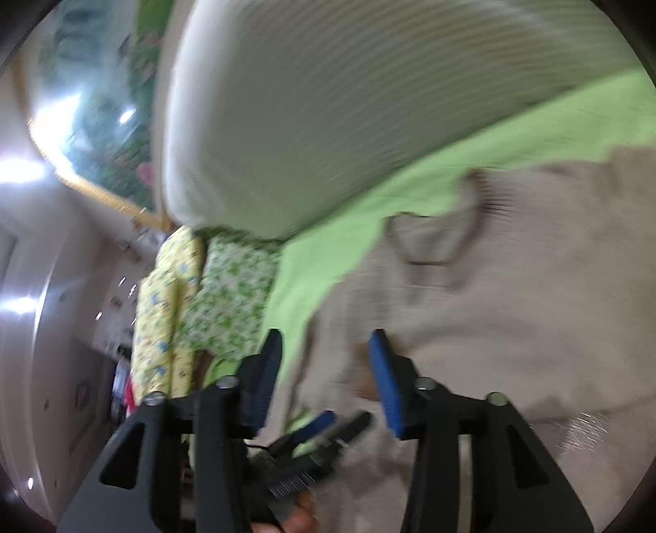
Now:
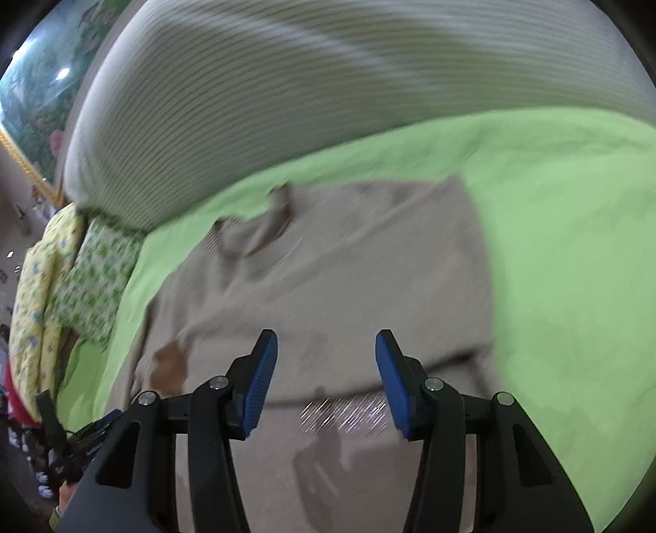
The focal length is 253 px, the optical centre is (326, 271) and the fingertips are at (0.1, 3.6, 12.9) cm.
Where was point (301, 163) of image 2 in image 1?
[477, 144]
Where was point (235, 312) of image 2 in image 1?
[434, 327]
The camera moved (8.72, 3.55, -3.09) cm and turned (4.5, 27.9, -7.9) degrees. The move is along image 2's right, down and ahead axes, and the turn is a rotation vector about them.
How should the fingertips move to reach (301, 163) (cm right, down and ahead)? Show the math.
Same point in image 1: (477, 144)
Lens distortion: too large to triangulate
Depth ≈ 29.9 cm
Right of the camera ≈ -3.1 cm
Down from the camera ≈ -13.6 cm
From the fingertips = (right, down, depth) − fingertips = (-3.1, -13.6, 29.9) − (0.1, 3.6, 12.9) = (-3.2, -17.2, 17.0) cm
Between the fingers? no
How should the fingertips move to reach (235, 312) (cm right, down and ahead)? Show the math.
Same point in image 1: (434, 327)
Lens distortion: too large to triangulate
Depth ≈ 27.8 cm
Right of the camera ≈ -10.6 cm
Down from the camera ≈ 4.8 cm
From the fingertips = (right, down, depth) − fingertips = (-10.6, 4.8, 27.8) − (0.1, 3.6, 12.9) = (-10.7, 1.2, 14.9) cm
Between the fingers? no
